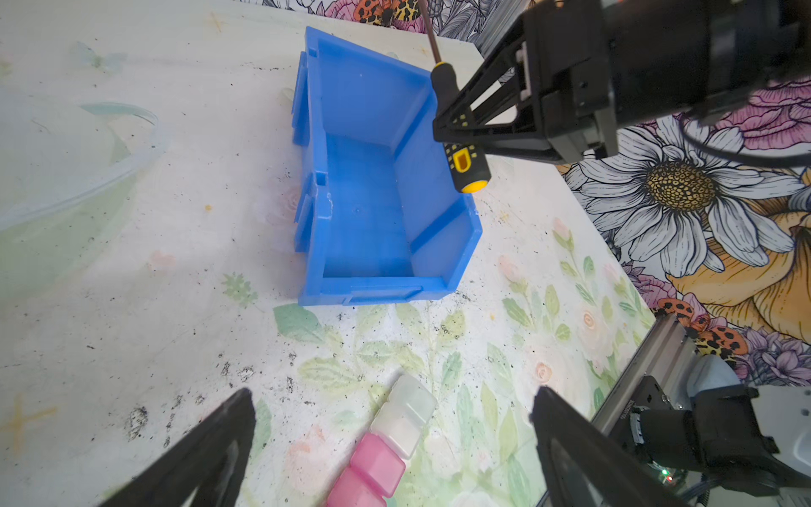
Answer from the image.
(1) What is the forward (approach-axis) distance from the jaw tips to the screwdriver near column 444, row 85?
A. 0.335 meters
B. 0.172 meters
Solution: B. 0.172 meters
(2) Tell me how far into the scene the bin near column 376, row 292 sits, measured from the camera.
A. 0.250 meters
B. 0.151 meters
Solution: A. 0.250 meters
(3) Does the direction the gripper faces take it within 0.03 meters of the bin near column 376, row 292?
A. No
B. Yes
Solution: A. No
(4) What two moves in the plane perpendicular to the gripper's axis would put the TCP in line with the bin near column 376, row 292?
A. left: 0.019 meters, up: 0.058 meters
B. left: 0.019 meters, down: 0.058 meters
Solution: B. left: 0.019 meters, down: 0.058 meters
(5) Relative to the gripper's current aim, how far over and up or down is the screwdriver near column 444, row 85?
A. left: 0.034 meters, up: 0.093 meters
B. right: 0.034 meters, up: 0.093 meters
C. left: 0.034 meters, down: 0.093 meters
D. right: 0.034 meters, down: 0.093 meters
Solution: B. right: 0.034 meters, up: 0.093 meters
